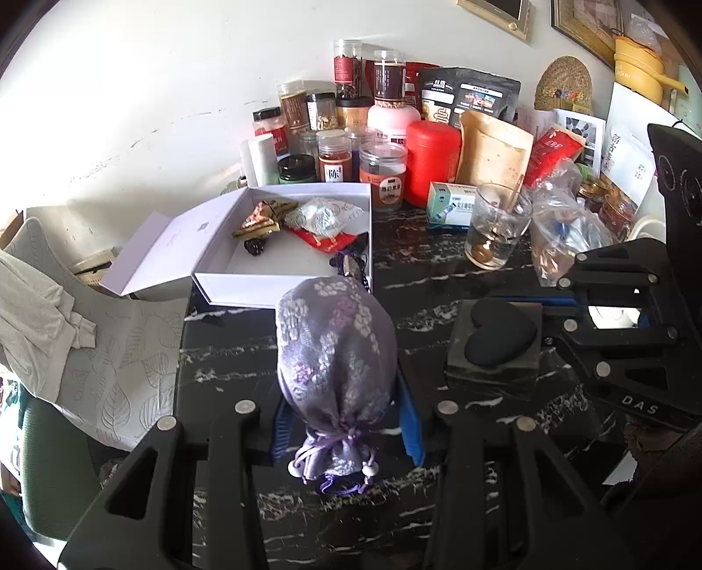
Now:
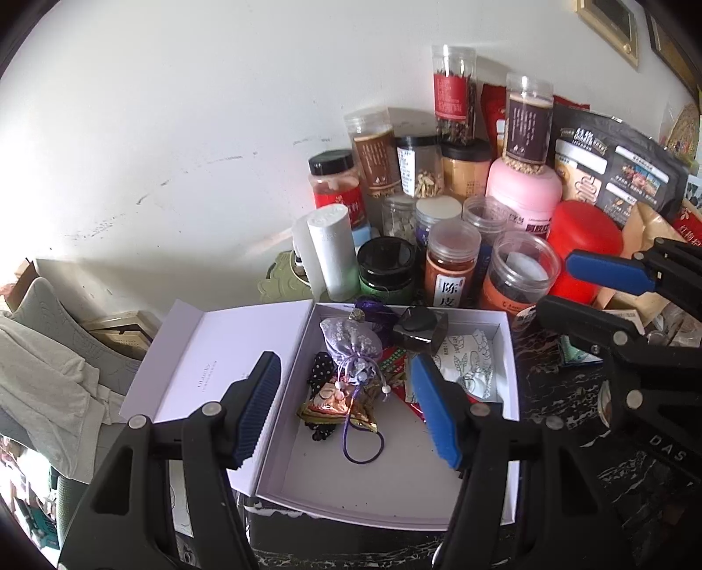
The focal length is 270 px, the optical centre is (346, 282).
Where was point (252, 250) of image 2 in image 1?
[212, 180]
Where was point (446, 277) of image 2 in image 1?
[330, 165]
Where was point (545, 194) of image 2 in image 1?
[401, 118]
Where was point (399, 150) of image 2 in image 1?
[308, 103]
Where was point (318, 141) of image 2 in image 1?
[260, 102]
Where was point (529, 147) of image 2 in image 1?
[387, 90]
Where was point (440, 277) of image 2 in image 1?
[326, 167]
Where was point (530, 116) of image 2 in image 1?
[386, 72]
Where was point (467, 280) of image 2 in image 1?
[344, 168]
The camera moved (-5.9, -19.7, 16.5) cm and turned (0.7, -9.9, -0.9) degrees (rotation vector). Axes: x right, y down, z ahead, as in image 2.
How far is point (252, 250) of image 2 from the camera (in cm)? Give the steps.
In image 1: (212, 180)
Lens distortion: too large to triangulate
Depth ≈ 48.0 cm
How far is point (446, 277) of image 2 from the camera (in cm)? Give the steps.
In image 1: (330, 165)
Lens distortion: too large to triangulate
Depth ≈ 28.5 cm
